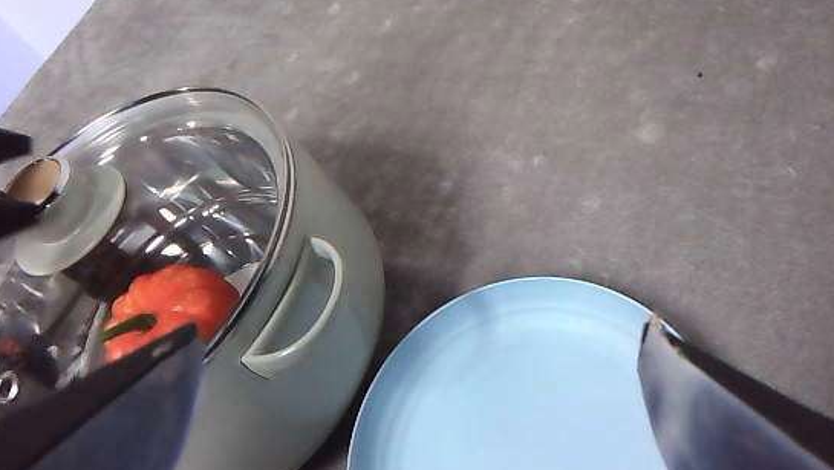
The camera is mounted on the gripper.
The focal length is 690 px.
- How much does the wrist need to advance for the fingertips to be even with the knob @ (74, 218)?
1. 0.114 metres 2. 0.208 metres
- 2. 0.208 metres
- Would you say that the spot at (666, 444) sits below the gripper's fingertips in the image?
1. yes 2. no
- 1. yes
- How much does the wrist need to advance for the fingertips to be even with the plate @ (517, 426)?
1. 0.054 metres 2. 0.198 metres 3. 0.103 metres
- 2. 0.198 metres
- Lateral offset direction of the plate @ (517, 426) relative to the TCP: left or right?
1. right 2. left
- 1. right
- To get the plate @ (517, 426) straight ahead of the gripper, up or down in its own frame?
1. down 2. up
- 1. down
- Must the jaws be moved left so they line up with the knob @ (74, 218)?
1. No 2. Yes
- 2. Yes
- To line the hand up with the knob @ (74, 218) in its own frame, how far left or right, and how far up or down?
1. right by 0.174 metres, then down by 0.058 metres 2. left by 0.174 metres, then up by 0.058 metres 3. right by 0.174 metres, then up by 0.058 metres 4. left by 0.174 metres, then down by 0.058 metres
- 4. left by 0.174 metres, then down by 0.058 metres
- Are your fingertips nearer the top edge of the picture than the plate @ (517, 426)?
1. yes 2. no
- 1. yes
